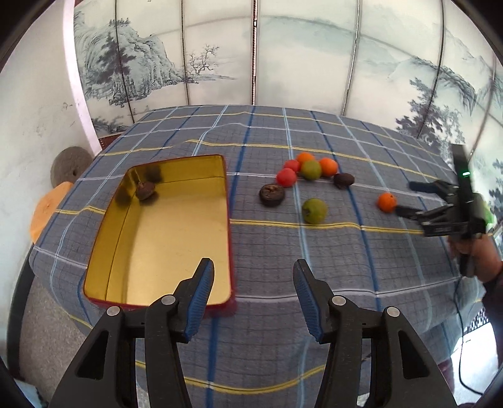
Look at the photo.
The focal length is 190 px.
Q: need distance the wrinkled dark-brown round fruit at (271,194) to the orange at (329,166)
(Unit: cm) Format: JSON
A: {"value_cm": 13.2}
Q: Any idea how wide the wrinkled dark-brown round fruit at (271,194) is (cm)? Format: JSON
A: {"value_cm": 3.8}
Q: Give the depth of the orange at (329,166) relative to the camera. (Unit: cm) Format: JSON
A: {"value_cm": 32.3}
